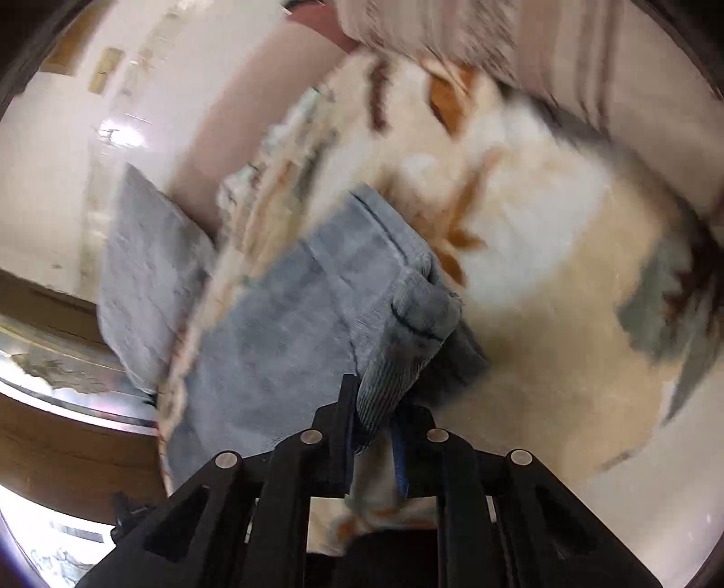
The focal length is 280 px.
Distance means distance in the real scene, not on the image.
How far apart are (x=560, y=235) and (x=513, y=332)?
5.1cm

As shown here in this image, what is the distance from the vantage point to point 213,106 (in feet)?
1.604

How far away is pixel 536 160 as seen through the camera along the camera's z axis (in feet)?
0.370

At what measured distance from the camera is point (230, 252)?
0.475 m

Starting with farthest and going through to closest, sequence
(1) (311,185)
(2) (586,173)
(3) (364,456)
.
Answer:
1. (1) (311,185)
2. (3) (364,456)
3. (2) (586,173)

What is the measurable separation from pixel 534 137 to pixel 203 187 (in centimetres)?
73.0

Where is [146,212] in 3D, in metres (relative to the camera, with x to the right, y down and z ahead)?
(-0.514, -0.226, 0.468)

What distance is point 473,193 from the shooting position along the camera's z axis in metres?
0.138

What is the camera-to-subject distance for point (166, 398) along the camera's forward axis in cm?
63.1

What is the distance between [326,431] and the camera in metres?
0.083

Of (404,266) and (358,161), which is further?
(358,161)

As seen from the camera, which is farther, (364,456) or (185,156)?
(185,156)

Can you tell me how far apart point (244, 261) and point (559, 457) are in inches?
17.39

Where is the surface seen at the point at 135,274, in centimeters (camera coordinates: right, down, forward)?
(-57.9, -8.6, 51.1)

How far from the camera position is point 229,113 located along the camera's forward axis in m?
0.482

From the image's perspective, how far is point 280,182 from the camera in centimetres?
37.6

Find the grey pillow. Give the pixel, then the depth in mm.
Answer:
(145, 281), 512 mm

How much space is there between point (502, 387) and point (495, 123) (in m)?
0.153
